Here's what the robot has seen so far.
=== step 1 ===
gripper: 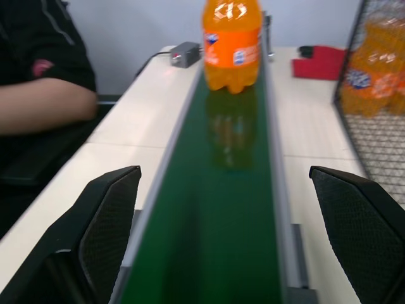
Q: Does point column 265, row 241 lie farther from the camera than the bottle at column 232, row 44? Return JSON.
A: {"estimate": false}
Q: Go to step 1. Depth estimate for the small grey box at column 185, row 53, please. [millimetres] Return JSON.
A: {"estimate_mm": 509}
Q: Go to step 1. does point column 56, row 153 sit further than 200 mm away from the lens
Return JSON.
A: {"estimate": true}
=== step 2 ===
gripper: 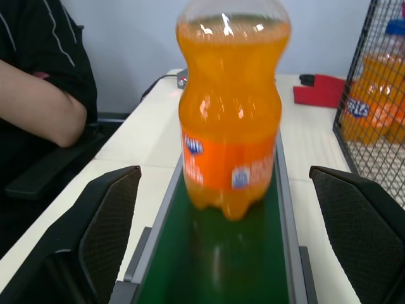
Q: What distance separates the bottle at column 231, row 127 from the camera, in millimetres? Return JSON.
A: {"estimate_mm": 142}
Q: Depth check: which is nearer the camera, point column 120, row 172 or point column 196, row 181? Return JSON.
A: {"estimate": "point column 120, row 172"}
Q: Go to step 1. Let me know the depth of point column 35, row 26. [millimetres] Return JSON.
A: {"estimate_mm": 473}
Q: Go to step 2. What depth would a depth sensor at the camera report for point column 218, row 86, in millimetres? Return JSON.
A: {"estimate_mm": 141}
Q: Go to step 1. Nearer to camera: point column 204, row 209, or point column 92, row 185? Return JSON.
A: {"estimate": "point column 92, row 185"}
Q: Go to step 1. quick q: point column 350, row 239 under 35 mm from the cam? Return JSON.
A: {"estimate": false}
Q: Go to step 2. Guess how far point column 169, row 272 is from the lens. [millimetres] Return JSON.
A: {"estimate_mm": 145}
